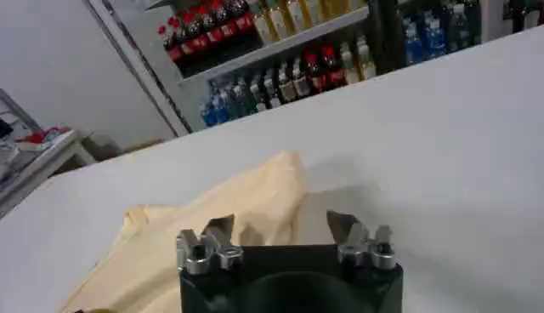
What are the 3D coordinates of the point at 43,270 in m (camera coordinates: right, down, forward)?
(-0.346, 0.161, 0.416)

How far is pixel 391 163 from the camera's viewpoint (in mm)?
302

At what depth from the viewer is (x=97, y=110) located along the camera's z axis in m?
2.289

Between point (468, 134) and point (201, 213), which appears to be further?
point (201, 213)

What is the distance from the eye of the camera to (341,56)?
1197mm

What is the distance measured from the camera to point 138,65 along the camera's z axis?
6.448 ft

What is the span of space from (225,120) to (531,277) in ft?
4.394

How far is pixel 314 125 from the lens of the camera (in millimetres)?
423

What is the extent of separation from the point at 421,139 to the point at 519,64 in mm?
170

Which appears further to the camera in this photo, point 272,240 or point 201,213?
point 201,213

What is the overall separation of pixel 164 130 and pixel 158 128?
0.165ft

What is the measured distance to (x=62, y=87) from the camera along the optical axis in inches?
86.68

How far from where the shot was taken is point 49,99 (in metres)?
2.292

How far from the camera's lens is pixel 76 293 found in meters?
0.334

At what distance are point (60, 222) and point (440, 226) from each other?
61.1 centimetres

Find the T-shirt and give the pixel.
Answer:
(247, 208)

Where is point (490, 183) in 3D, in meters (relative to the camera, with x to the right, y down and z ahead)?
(0.184, 0.018, 0.239)

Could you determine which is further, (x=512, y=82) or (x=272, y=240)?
(x=512, y=82)
